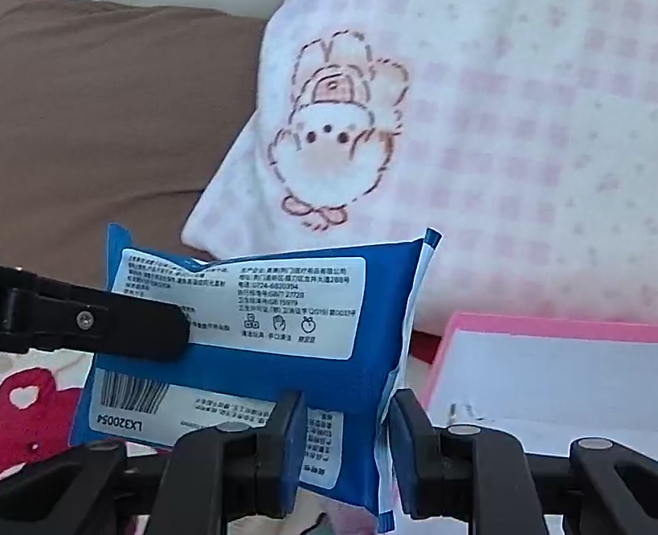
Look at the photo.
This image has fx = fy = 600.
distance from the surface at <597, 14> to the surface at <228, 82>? around 32.6 cm
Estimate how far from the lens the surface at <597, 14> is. around 37.6 cm
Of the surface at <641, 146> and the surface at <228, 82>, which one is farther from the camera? the surface at <228, 82>
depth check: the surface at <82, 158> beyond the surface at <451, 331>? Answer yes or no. yes
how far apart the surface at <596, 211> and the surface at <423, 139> around 13.6 cm
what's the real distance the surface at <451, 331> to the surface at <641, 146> around 19.5 cm
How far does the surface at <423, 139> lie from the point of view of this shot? around 41.4 cm
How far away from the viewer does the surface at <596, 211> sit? around 40.0 cm
